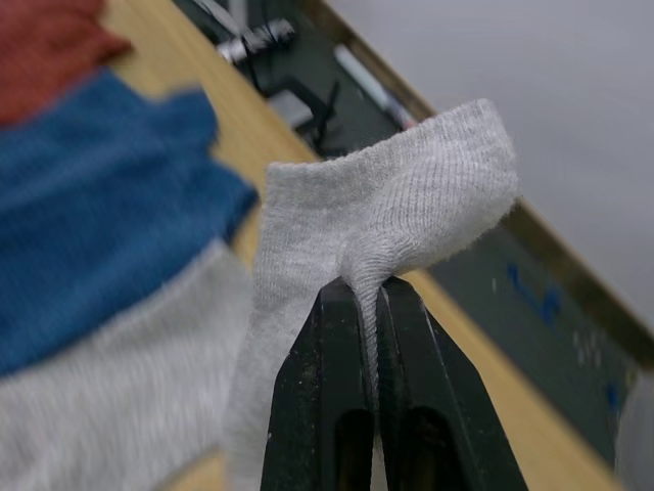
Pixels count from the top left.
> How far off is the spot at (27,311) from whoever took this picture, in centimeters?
19.4 centimeters.
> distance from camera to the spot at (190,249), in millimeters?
225 millimeters.
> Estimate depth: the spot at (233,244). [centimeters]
23.3 centimeters.
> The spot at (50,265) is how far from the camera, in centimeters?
21.0 centimeters.
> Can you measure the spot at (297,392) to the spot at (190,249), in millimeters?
178 millimeters.
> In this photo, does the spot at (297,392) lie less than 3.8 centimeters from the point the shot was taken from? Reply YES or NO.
NO.
